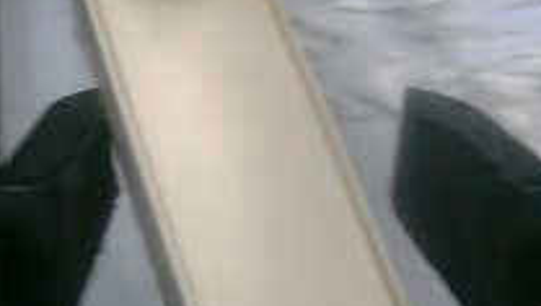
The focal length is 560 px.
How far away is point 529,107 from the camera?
0.784 feet

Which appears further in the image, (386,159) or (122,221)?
(386,159)

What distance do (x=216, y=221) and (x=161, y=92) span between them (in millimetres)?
21

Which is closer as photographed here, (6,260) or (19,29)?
(6,260)

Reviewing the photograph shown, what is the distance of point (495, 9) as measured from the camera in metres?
0.27

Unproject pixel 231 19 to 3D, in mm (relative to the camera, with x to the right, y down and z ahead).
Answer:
(-6, -22, 89)

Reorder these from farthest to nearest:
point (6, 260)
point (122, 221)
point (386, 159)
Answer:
1. point (386, 159)
2. point (122, 221)
3. point (6, 260)

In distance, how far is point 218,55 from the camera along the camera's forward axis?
0.287 feet

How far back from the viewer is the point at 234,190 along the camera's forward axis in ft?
0.27

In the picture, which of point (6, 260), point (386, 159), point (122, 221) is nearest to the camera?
point (6, 260)

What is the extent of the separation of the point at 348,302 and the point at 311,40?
178 mm

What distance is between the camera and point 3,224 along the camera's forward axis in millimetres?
70

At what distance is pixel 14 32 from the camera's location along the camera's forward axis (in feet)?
0.75

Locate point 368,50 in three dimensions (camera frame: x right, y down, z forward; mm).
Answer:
(41, -44, 244)

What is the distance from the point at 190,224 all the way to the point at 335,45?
178 mm

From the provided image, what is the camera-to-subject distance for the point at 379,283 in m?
0.08

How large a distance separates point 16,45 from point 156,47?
16.7cm

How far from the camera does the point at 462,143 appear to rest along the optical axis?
0.09 m

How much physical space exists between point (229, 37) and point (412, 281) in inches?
5.22

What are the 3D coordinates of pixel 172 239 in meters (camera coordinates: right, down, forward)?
(-0.014, 0.012, 0.078)

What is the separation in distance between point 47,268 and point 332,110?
0.16 meters

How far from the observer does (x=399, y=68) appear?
24.0cm

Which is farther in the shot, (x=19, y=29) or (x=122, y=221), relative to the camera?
(x=19, y=29)
